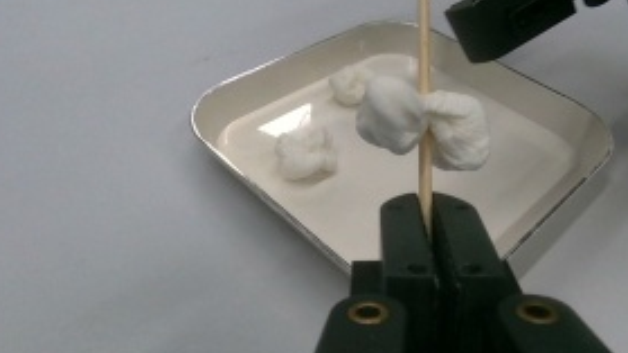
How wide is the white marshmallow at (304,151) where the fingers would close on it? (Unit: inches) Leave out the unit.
0.9
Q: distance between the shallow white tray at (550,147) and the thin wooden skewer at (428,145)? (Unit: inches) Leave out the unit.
5.8
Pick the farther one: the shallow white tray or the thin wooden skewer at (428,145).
shallow white tray
